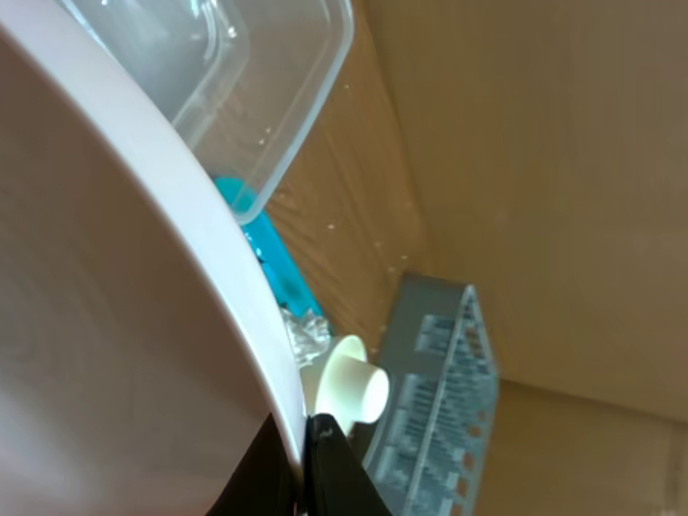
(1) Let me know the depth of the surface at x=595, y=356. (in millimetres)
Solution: ~1034 mm.
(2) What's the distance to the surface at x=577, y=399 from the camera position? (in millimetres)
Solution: ~1251 mm.
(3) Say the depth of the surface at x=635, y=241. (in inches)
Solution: ~28.7 in.
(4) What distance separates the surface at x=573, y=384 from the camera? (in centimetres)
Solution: ~117.2 cm.
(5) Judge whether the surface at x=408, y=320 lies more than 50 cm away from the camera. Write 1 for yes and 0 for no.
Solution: 1
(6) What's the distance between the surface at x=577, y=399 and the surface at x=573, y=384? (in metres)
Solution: ~0.108 m.
